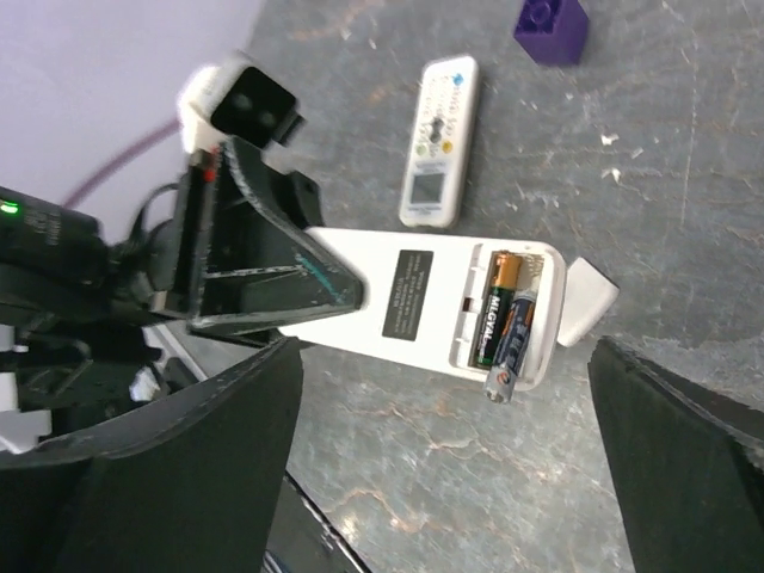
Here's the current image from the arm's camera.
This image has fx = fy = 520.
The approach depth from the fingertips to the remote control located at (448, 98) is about 10.8 inches.
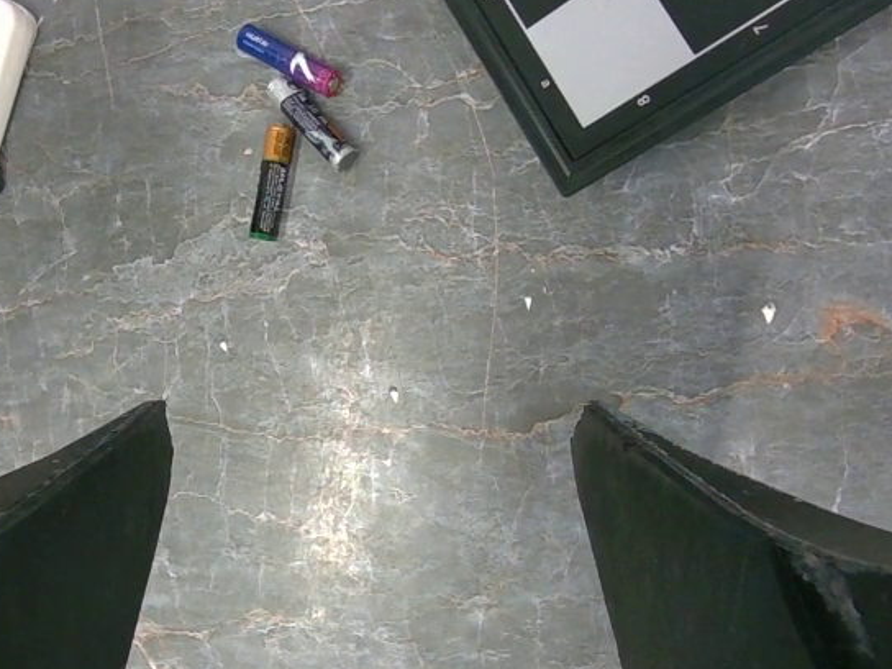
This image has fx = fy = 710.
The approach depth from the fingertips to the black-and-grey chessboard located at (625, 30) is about 4.7 inches.
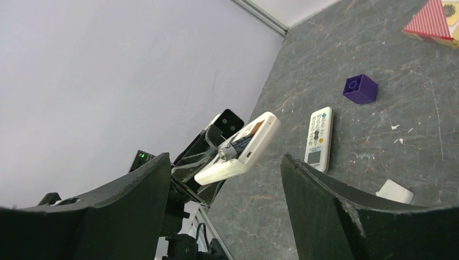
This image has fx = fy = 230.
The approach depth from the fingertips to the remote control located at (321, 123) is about 8.1 inches.
